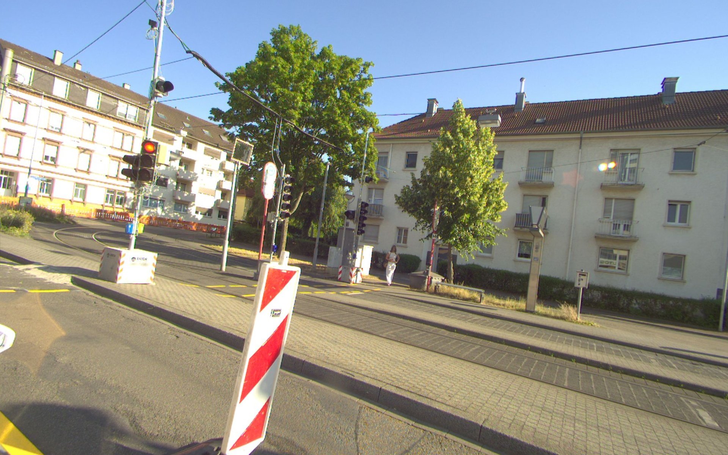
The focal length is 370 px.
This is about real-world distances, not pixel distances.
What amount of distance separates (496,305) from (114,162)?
4672 centimetres

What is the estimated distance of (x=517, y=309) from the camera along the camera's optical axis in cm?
1332

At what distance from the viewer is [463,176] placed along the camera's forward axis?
1386 centimetres

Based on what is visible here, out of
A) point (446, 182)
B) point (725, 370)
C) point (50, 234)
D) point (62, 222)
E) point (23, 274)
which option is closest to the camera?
point (23, 274)

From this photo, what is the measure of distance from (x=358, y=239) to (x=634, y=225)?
1662 centimetres

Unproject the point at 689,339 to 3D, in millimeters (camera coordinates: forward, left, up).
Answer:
(12964, -11237, -3385)

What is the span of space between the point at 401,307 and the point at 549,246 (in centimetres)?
1693

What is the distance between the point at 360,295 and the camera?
12.3m

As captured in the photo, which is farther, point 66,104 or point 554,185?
point 66,104

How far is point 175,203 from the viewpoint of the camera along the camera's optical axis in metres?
50.2

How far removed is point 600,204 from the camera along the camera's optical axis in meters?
22.7

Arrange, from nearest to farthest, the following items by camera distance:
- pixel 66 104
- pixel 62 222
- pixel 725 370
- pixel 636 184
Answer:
pixel 725 370, pixel 636 184, pixel 62 222, pixel 66 104

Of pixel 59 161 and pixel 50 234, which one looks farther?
pixel 59 161

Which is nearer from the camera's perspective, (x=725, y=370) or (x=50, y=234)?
(x=725, y=370)

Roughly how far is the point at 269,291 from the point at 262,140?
552 inches

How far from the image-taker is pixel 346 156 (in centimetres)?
2035

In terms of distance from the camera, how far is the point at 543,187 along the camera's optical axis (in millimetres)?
24405

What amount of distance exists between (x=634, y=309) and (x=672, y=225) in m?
6.50

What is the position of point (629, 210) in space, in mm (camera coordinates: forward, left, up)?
(22089, -15616, 1545)

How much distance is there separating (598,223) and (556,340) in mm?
16743

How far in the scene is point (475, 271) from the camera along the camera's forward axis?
72.0 feet

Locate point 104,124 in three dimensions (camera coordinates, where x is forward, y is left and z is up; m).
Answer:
(42.60, 29.71, 12.37)

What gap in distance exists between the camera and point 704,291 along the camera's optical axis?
65.7 feet
